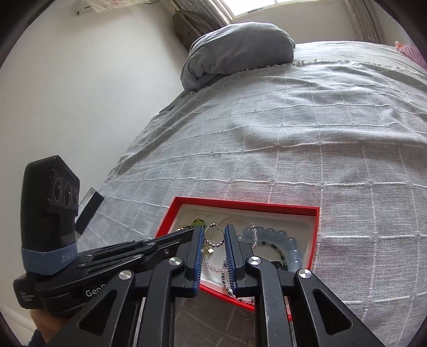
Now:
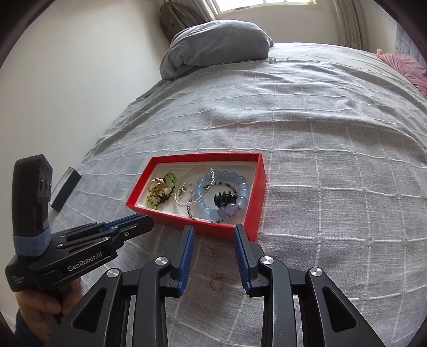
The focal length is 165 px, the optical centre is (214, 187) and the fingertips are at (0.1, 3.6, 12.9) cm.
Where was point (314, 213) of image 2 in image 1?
[367, 272]
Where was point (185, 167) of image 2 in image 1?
[218, 213]
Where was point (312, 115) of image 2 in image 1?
[364, 136]
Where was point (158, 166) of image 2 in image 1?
[183, 207]
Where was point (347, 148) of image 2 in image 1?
[402, 178]
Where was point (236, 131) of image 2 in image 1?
[277, 157]
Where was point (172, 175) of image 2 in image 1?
[201, 222]
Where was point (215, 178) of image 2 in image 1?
[257, 237]
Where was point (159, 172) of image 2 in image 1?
[186, 214]
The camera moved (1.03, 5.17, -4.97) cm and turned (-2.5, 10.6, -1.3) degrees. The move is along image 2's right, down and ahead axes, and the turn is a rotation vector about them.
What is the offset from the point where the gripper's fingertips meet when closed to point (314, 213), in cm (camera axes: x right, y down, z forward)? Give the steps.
Same point in image 1: (367, 272)
Lens distortion: too large to triangulate
Depth ≈ 17.3 cm
Right of the camera ≈ 12.2 cm
Down from the camera ≈ 3.2 cm
Offset = (right, down, depth) - fingertips = (12.2, 3.2, 17.3) - (0.1, 3.6, 12.9) = (12.1, -0.4, 4.4) cm
Would the fingertips close on that exact spot? no
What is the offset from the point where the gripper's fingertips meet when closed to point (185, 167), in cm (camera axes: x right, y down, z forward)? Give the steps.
Same point in image 1: (218, 213)
Lens distortion: small
With the camera's turn undone = (218, 213) rotated by (2.5, -10.6, 1.3) degrees = (187, 206)
Disparity in y = 206 - 167 = 39 px
Pixels from centre = 206 - 187 = 19 px
Depth = (focal length * move down - pixels from centre * move ahead) / disparity = (165 * 5.17 - 19 * (-4.97)) / 39 = (853.05 - (-94.43)) / 39 = 947.48 / 39 = 24.3 cm
Right of the camera = (x - centre x) * depth / focal length = (185 - 214) * 24.3 / 165 = -4.3 cm
Down from the camera = (y - centre y) * depth / focal length = (167 - 187) * 24.3 / 165 = -2.9 cm
Offset = (right, down, depth) - fingertips = (-4.3, -2.9, 24.3) - (0.1, 3.6, 12.9) = (-4.4, -6.5, 11.4) cm
Would the fingertips close on that exact spot? no
